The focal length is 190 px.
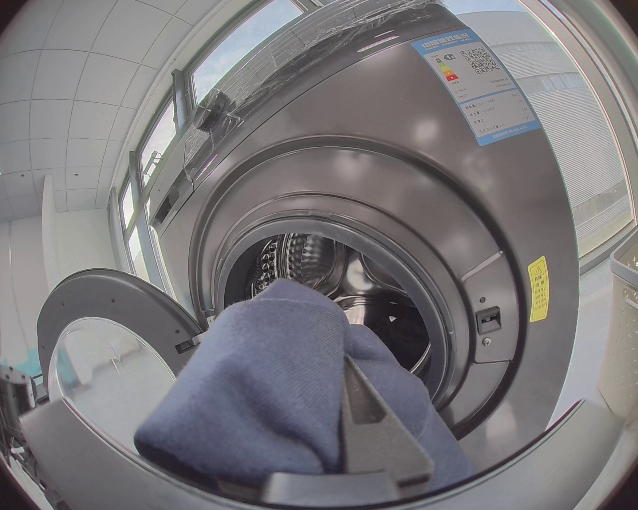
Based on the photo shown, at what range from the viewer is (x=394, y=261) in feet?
0.49

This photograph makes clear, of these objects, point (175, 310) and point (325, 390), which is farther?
point (175, 310)

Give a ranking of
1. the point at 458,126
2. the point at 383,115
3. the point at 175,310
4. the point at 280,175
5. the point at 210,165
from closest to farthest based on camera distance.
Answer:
the point at 458,126 → the point at 383,115 → the point at 280,175 → the point at 210,165 → the point at 175,310

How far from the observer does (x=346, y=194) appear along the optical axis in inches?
6.34

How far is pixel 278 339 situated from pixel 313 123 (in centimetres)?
17.6

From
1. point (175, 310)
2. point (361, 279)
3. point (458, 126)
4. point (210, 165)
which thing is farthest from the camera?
point (361, 279)

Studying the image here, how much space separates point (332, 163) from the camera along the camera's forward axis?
0.16 meters

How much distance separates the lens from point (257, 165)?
0.19 m

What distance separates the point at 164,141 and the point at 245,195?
2.31m

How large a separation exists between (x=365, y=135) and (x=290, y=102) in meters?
0.09

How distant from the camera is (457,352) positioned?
0.457ft

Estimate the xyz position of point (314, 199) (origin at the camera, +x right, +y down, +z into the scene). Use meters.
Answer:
(-0.004, -0.053, 0.175)

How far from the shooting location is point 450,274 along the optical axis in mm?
136

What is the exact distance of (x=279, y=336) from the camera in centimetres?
6.7

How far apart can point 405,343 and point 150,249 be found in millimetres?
2754

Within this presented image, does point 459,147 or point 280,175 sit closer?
point 459,147

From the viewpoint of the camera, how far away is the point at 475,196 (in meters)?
0.11

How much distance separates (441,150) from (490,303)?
13.1 centimetres

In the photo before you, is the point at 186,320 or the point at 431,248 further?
the point at 186,320

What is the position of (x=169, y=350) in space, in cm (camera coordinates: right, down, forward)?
(-24.7, 15.9, 24.3)

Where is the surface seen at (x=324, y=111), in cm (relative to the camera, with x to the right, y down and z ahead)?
(0.5, -13.0, 14.6)

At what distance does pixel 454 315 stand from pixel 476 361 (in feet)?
0.20

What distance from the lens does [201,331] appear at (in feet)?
0.95
